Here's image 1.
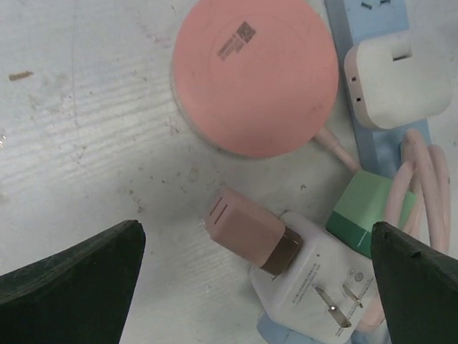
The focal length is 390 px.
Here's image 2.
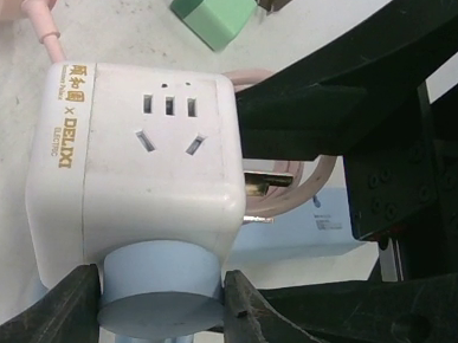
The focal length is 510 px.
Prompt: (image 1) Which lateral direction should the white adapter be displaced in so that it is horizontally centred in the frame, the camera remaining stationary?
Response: left

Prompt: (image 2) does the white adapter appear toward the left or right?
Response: left

